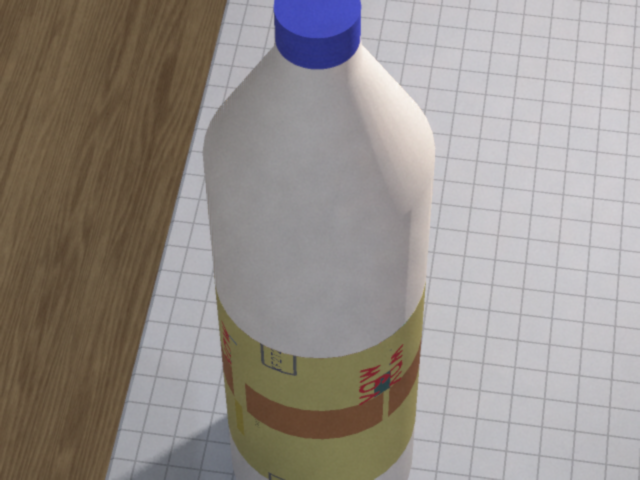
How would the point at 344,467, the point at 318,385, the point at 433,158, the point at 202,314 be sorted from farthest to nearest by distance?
the point at 202,314 > the point at 344,467 > the point at 318,385 > the point at 433,158

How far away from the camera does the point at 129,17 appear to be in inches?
78.91

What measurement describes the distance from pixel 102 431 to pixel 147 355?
823 mm

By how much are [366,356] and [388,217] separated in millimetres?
86

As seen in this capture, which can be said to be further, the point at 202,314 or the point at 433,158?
the point at 202,314

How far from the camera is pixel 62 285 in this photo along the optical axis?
1.786 metres

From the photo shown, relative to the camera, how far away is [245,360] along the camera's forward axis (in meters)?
0.723

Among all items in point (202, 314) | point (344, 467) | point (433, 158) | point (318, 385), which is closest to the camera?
point (433, 158)

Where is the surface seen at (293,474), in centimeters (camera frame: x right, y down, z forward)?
(-1.2, 10.5, 78.0)

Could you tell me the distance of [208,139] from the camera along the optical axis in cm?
65.8

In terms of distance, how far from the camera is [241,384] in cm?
74.4

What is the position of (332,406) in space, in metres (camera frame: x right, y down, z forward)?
(0.005, 0.069, 0.728)

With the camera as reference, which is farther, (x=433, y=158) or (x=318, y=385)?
(x=318, y=385)

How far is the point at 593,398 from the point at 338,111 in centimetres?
30.9

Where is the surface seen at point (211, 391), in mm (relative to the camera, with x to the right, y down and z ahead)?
(-54, 75, 869)

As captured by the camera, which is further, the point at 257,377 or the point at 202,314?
the point at 202,314

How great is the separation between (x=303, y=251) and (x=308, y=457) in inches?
6.09

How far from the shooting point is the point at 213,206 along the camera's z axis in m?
0.658

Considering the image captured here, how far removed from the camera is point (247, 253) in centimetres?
65.5

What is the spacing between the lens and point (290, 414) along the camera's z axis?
737mm

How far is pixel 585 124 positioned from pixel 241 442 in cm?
29.8

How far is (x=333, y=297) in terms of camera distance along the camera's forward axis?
66.3cm

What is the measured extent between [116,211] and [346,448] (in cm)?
111.1
